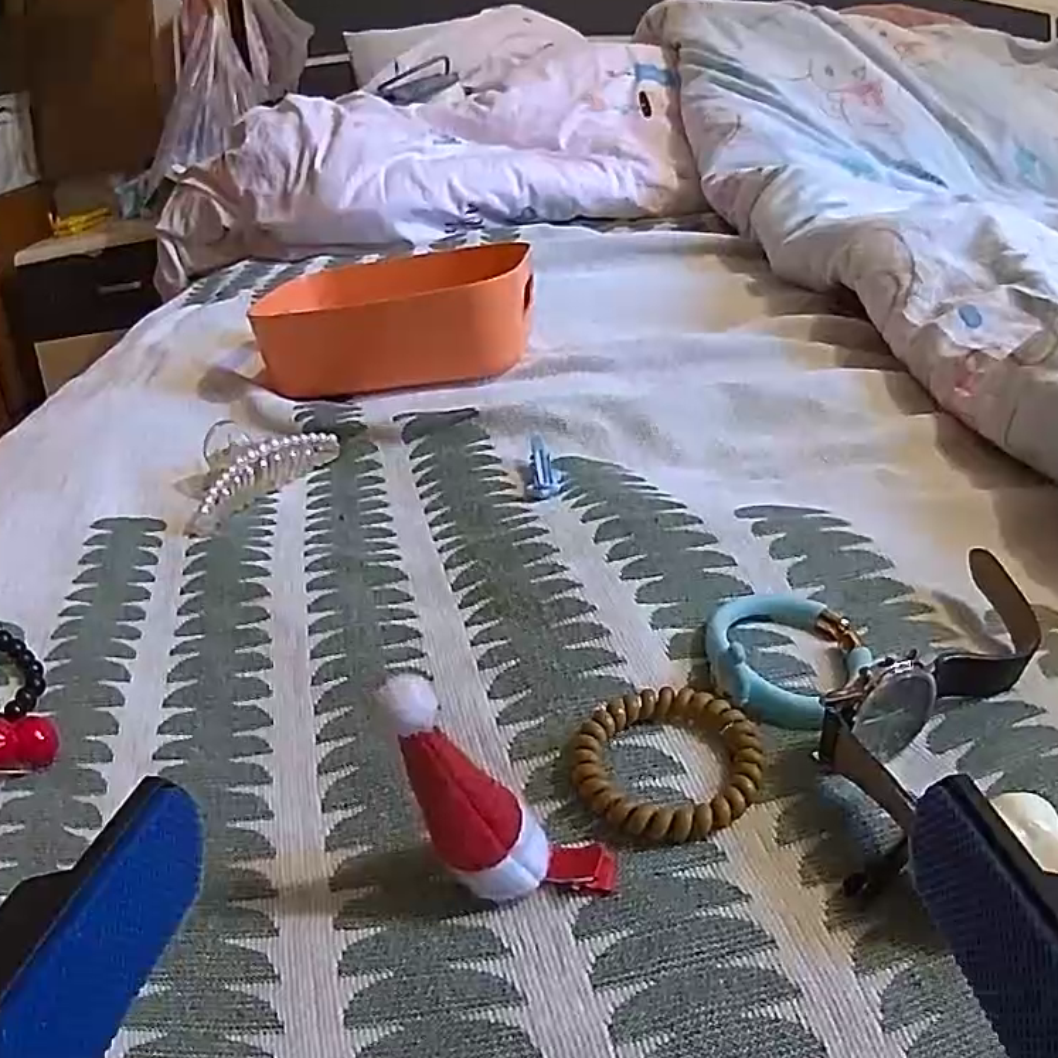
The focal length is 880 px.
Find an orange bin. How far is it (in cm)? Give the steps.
Pixel: (445, 317)
Edge pixels: (259, 345), (530, 304)
Apparent size = √((530 - 259)² + (345 - 304)²) = 274 px
Real size ≈ 18.7 cm
Distance = focal length · real size / apparent size = 880 · 18.7 / 274 = 60.1 cm
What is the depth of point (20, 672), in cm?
33.0
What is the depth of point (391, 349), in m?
0.560
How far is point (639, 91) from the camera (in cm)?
113.9
